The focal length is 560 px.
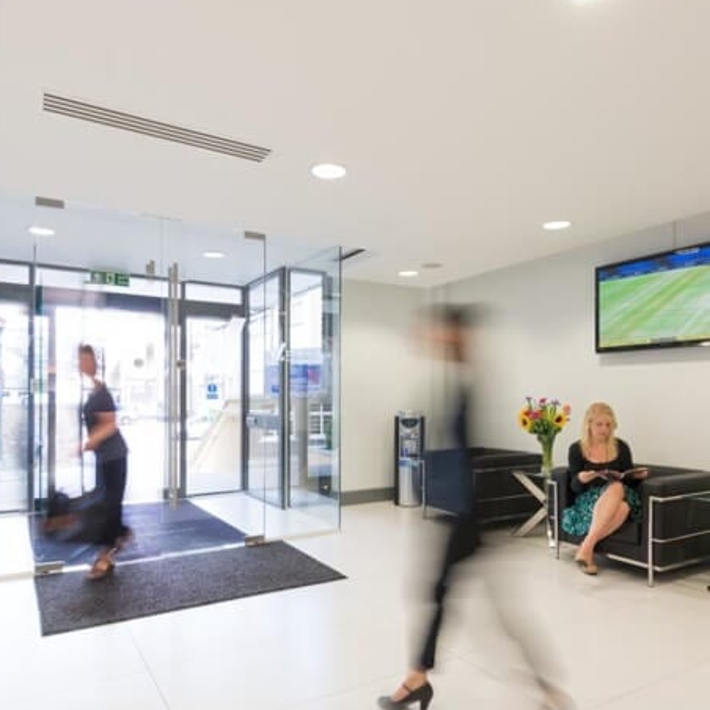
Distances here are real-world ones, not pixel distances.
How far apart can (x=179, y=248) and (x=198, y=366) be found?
1226 millimetres

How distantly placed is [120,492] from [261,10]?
12.0 ft

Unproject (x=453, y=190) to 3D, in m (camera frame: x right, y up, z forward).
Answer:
(0.72, 1.18, 4.13)

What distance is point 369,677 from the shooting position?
2.56m

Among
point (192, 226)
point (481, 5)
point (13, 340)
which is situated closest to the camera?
point (481, 5)

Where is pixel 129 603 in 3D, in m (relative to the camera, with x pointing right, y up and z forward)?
(-1.47, -1.64, 3.58)

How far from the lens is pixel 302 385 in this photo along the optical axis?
6.05 meters

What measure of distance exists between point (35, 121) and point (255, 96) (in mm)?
1255

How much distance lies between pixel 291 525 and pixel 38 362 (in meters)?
2.80

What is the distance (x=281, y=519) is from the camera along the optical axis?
5.97 metres

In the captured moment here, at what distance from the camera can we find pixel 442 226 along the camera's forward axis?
5.00m

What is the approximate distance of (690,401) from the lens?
4629 millimetres

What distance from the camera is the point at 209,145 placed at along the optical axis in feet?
11.3

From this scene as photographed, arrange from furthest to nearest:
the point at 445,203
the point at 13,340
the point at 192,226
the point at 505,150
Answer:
the point at 13,340
the point at 192,226
the point at 445,203
the point at 505,150

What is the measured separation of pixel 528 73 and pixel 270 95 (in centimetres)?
123

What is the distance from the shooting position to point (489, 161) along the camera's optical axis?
360cm

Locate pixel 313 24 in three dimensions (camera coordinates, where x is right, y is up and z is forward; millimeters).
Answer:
(-162, 1308, 2344)

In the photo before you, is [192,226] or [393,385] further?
[393,385]

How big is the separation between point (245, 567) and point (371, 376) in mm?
3417

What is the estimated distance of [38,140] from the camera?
340cm

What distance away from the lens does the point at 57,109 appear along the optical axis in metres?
3.03

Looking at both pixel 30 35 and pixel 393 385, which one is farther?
pixel 393 385

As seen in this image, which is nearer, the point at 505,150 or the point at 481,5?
the point at 481,5
